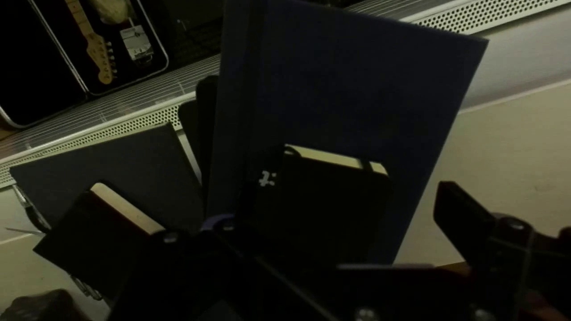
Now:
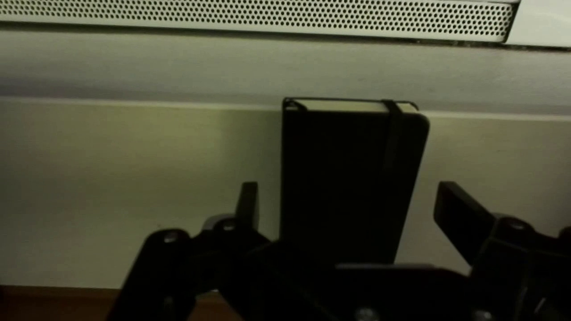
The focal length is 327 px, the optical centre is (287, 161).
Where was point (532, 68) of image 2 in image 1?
out of view
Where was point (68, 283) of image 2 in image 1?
[447, 263]
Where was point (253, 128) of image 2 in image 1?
out of view
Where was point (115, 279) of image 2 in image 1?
hidden
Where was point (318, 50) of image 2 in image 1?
[536, 27]
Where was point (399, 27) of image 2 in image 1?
out of view
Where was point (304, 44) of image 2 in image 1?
[521, 27]
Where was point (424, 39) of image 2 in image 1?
out of view
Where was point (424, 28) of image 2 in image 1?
out of view
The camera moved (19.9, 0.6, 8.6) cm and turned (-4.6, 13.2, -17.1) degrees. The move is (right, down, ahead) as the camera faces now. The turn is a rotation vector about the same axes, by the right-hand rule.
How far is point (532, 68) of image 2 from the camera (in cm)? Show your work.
Same point in image 1: out of view, so can't triangulate
Depth ≈ 34.2 cm
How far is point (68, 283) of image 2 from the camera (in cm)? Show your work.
Same point in image 1: (447, 263)
Lens distortion: small
Without the rotation = (447, 263) rotated by (4.6, -13.2, 17.1) degrees = (331, 257)
Disparity in x = 331 − 68 = 263 px
Pixels from centre = 331 − 287 = 44 px
Depth = (focal length × move right − pixels from centre × move ahead) ÷ disparity = (327 × 19.9 − 44 × 8.6) ÷ 263 = (6507.3 − 378.4) ÷ 263 = 6128.9 ÷ 263 = 23.3 cm
